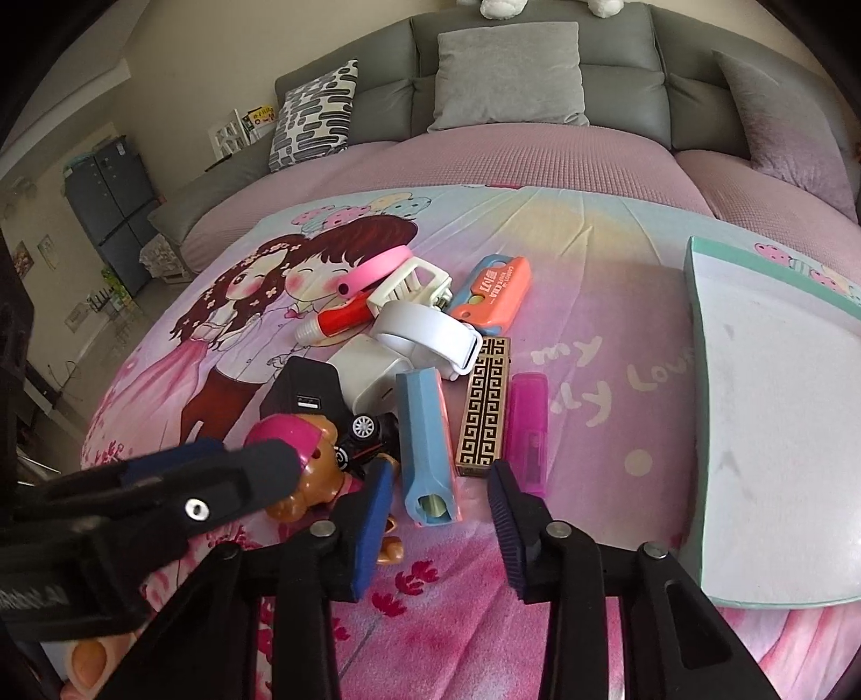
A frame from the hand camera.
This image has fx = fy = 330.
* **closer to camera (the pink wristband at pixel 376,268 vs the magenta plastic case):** The magenta plastic case
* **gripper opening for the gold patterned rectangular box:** 19 mm
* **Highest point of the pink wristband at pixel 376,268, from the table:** 32 mm
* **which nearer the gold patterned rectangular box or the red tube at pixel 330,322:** The gold patterned rectangular box
